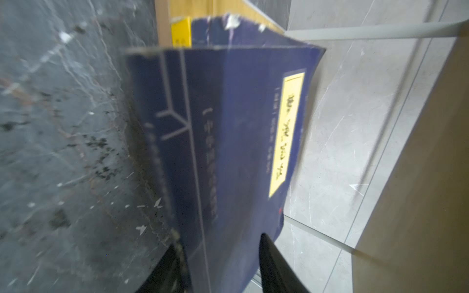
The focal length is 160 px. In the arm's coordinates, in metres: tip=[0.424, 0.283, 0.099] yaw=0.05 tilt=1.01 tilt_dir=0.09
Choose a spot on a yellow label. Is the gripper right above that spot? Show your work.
Yellow label: at (181, 31)
Spot straight below the gripper: (139, 187)
Gap right in the picture: about 0.016 m
Gap up in the picture: about 0.101 m
Picture right, in the arm's axes = (cos(yaw), sin(yaw)) = (cos(0.05), sin(0.05)) = (0.999, 0.050)
Picture up, in the arm's axes = (-sin(yaw), cos(yaw)) = (-0.050, 0.999)
Move = gap right * picture right + gap up * picture up = 0.016 * (0.999, 0.050) + 0.101 * (-0.050, 0.999) = (0.011, 0.102) m
Goal = tip + move = (0.424, 0.283) + (0.011, 0.102) = (0.435, 0.385) m
Distance to move = sqrt(0.011^2 + 0.102^2) = 0.103 m
Lined up (within 0.02 m)? 0.103 >= 0.02, so no
